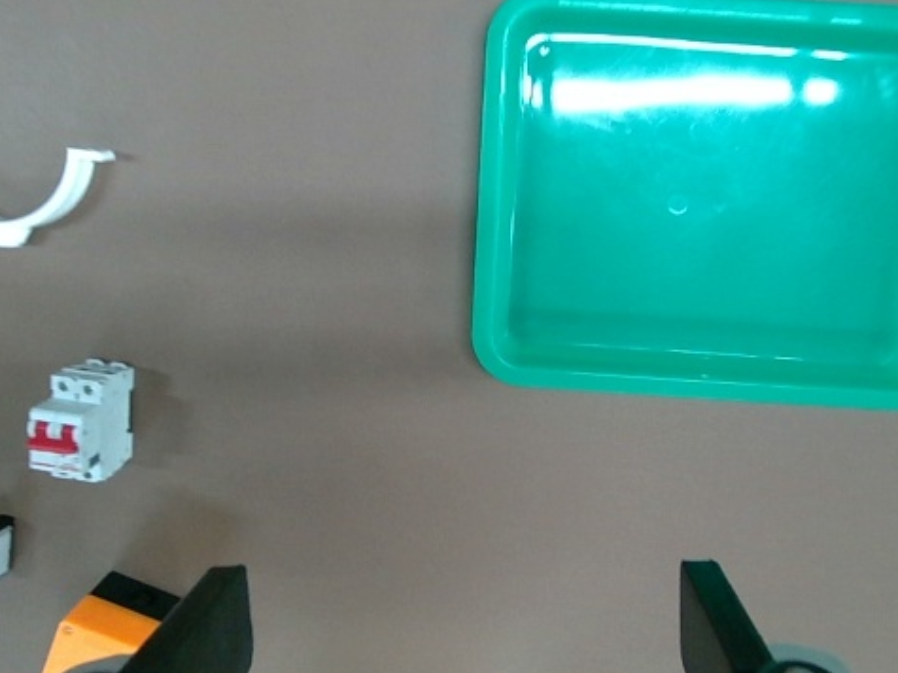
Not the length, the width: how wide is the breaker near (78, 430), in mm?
Around 66 mm across.

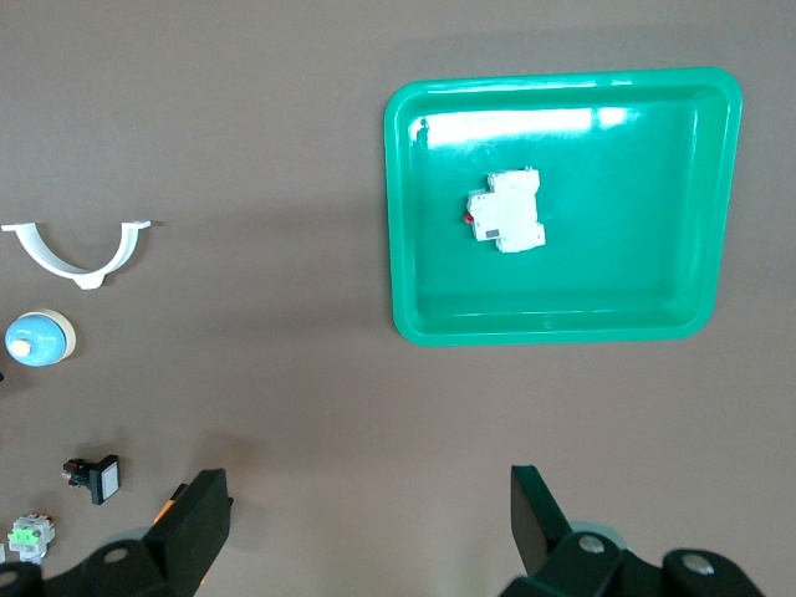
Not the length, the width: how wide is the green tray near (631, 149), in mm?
Around 335 mm across.

